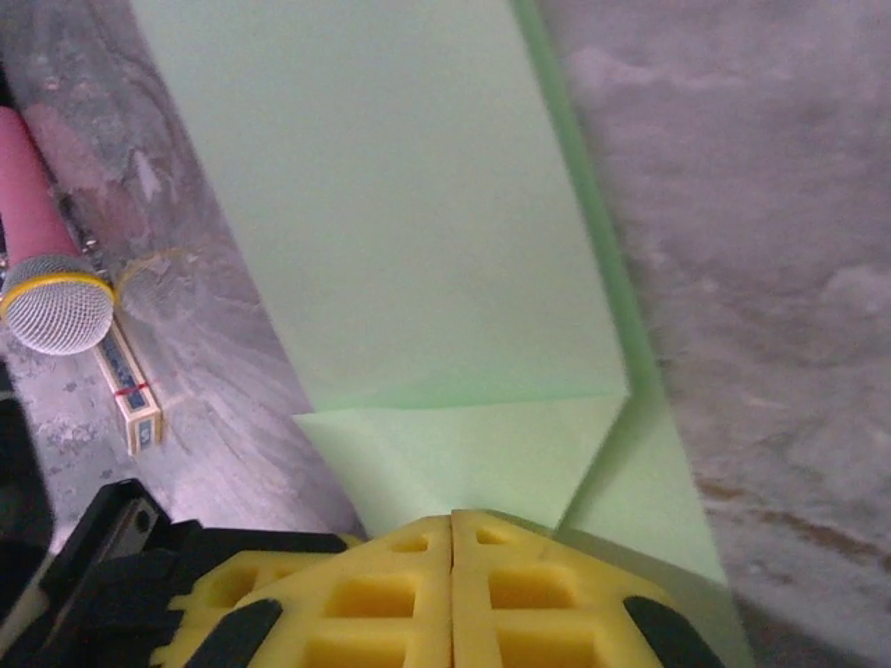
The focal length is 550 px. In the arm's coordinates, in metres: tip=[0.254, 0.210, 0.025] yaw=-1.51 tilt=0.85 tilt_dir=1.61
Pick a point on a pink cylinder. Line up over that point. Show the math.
Pink cylinder: at (43, 237)
Spot straight below the gripper: (486, 517)
Gap right in the picture ≈ -0.322 m
Gap up in the picture ≈ 0.002 m
Picture right, in the arm's axes = (cos(yaw), sin(yaw)) = (cos(-1.51), sin(-1.51)) = (0.061, -0.998)
Picture up, in the arm's axes = (-sin(yaw), cos(yaw)) = (0.998, 0.061)
Move = gap right * picture right + gap up * picture up = -0.322 * (0.061, -0.998) + 0.002 * (0.998, 0.061) = (-0.018, 0.321) m
New position = tip + move = (0.254, 0.210) + (-0.018, 0.321) = (0.236, 0.531) m
Length of the move = sqrt((-0.018)^2 + 0.321^2) = 0.322 m
Lined up before the move (within 0.02 m)? 0.322 >= 0.02, so no
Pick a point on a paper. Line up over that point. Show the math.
Paper: at (403, 251)
Spot straight below the gripper: (486, 517)
Gap right in the picture ≈ -0.024 m
Gap up in the picture ≈ 0.045 m
Picture right, in the arm's axes = (cos(yaw), sin(yaw)) = (cos(-1.51), sin(-1.51)) = (0.061, -0.998)
Picture up, in the arm's axes = (-sin(yaw), cos(yaw)) = (0.998, 0.061)
Move = gap right * picture right + gap up * picture up = -0.024 * (0.061, -0.998) + 0.045 * (0.998, 0.061) = (0.043, 0.027) m
New position = tip + move = (0.254, 0.210) + (0.043, 0.027) = (0.297, 0.237) m
Length of the move = sqrt(0.043^2 + 0.027^2) = 0.051 m
Lined up before the move (within 0.02 m)? 0.051 >= 0.02, so no
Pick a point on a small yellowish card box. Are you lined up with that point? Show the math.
Small yellowish card box: at (127, 383)
Spot straight below the gripper: (486, 517)
Gap right in the picture ≈ -0.288 m
Gap up in the picture ≈ -0.084 m (measured parallel to the ground, though from here the point appears above the landing spot)
Picture right, in the arm's axes = (cos(yaw), sin(yaw)) = (cos(-1.51), sin(-1.51)) = (0.061, -0.998)
Picture up, in the arm's axes = (-sin(yaw), cos(yaw)) = (0.998, 0.061)
Move = gap right * picture right + gap up * picture up = -0.288 * (0.061, -0.998) + (-0.084) * (0.998, 0.061) = (-0.101, 0.282) m
New position = tip + move = (0.254, 0.210) + (-0.101, 0.282) = (0.153, 0.492) m
Length of the move = sqrt((-0.101)^2 + 0.282^2) = 0.300 m
Lined up (within 0.02 m)? 0.300 >= 0.02, so no
